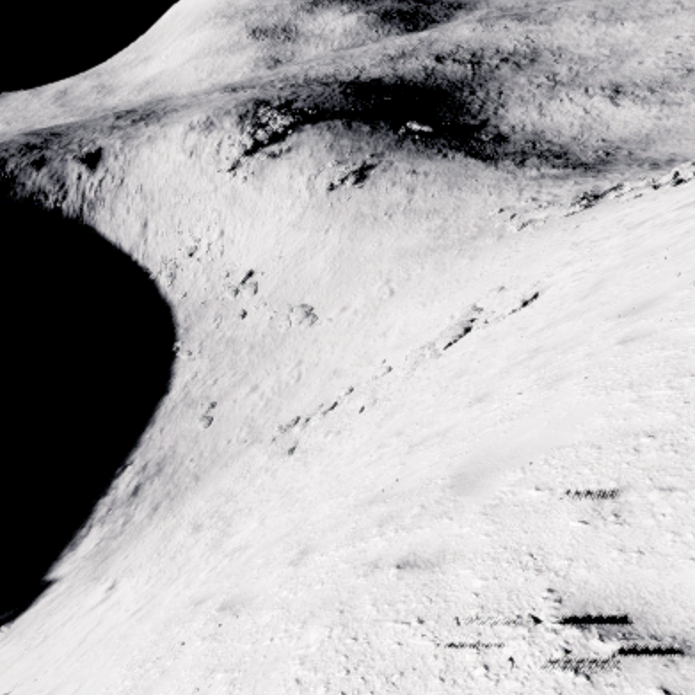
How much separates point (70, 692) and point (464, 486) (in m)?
7.12

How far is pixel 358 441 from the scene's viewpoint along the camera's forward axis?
1533 centimetres

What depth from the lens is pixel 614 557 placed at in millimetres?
3330

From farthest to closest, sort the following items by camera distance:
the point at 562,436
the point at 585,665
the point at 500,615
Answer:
the point at 562,436, the point at 500,615, the point at 585,665

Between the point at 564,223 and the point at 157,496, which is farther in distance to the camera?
the point at 564,223

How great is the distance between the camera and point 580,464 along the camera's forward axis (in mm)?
4524

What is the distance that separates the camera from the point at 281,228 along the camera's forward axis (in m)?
52.5

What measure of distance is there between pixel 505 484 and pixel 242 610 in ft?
10.6

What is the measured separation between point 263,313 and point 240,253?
10602 millimetres

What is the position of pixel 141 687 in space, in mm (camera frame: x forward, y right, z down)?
(5540, -2160, 3549)

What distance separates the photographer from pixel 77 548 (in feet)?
80.5

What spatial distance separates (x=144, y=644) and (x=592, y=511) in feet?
22.5

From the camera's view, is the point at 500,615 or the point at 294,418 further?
the point at 294,418

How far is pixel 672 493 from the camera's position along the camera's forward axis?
3.70 m

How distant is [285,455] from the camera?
72.5 feet

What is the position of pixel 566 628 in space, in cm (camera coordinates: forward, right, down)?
(294, 107, 141)

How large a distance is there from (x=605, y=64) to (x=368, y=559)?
3256 inches

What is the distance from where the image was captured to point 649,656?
2.59m

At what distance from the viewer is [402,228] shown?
44.6 meters

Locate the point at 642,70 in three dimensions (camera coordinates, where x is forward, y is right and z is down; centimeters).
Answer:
(6837, 3144, -2998)

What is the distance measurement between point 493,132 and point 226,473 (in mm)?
48453

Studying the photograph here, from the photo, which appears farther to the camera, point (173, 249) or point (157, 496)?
point (173, 249)

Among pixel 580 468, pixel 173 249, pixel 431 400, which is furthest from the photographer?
pixel 173 249
